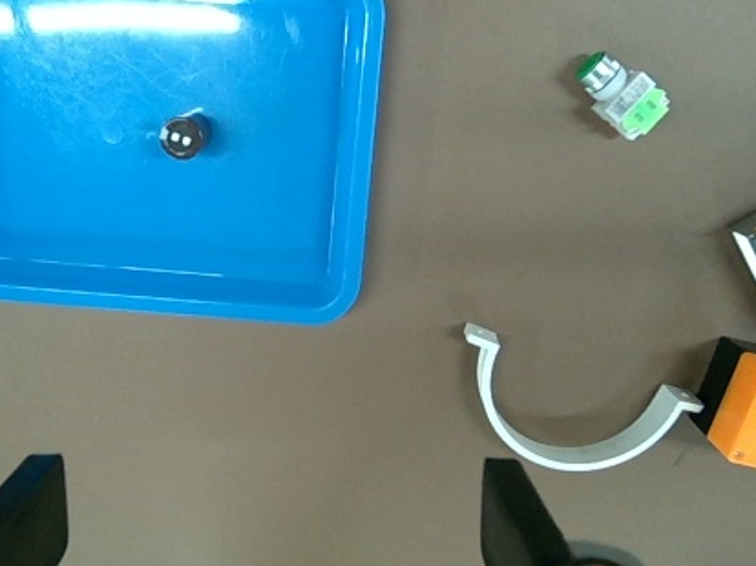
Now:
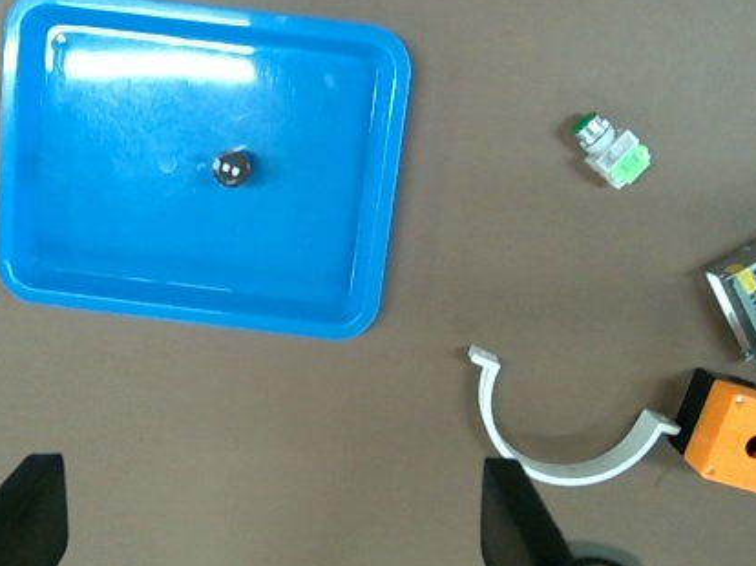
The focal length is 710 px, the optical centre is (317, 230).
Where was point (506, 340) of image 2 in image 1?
[506, 314]
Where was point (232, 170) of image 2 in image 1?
[183, 139]
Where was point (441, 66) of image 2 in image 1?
[421, 5]
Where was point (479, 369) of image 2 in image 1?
[476, 350]
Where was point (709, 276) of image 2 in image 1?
[737, 236]
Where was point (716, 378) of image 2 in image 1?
[744, 350]
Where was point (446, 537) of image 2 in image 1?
[446, 527]
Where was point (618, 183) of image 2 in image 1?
[631, 134]
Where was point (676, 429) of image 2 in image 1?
[699, 407]
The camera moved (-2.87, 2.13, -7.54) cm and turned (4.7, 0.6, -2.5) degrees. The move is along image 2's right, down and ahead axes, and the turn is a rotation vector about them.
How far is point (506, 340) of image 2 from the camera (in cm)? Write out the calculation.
Same point in image 1: (506, 314)
Lens distortion: small
With the camera's turn undone = (506, 314) rotated by (-4.7, -0.6, 2.5) degrees = (495, 382)
Shift in y = 382 − 340 = 42 px
Pixels from centre = 382 − 230 = 152 px
Depth = (focal length × move down − pixels from centre × move ahead) ÷ shift = (710 × 2.13 − 152 × (-7.54)) ÷ 42 = (1512.3 − (-1146.08)) ÷ 42 = 2658.38 ÷ 42 = 63.3 cm
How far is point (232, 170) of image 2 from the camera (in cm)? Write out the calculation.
Same point in image 1: (183, 139)
Lens distortion: small
With the camera's turn undone = (183, 139) rotated by (-4.7, -0.6, 2.5) degrees = (179, 192)
Shift in x = 179 − 232 = -53 px
Pixels from centre = 179 − 317 = -138 px
Depth = (focal length × move right − pixels from centre × move ahead) ÷ shift = (710 × (-2.87) − (-138) × (-7.54)) ÷ (-53) = (-2037.7 − 1040.52) ÷ (-53) = -3078.22 ÷ (-53) = 58.1 cm
